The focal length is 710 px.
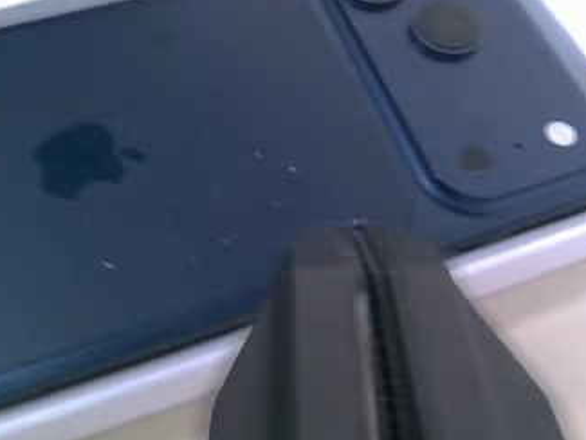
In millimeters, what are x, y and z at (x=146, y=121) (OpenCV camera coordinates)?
(-28, -19, 135)

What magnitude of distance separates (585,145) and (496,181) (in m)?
0.025

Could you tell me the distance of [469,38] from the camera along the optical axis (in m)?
0.150

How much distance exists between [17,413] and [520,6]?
0.131 m

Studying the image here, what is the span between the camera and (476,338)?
0.071 m

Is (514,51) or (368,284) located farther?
(514,51)

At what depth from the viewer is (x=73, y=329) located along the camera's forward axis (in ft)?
0.375

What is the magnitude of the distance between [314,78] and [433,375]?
0.091 meters

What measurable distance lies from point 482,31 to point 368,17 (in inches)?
0.97

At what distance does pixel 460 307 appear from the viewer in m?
0.074

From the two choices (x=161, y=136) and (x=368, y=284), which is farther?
(x=161, y=136)

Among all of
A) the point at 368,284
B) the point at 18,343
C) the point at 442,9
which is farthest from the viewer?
the point at 442,9

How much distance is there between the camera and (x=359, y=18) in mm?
153

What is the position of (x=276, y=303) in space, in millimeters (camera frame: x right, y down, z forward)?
(-2, 9, 76)

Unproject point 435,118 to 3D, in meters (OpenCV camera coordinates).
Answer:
(0.028, -0.020, 0.142)

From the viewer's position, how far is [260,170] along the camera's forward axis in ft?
0.435

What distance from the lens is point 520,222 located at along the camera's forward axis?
0.462 ft

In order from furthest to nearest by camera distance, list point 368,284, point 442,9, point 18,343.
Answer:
point 442,9 → point 18,343 → point 368,284

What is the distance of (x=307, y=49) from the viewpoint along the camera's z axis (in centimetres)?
14.8

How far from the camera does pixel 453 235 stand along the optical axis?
13.3cm

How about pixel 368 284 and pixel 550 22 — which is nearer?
pixel 368 284
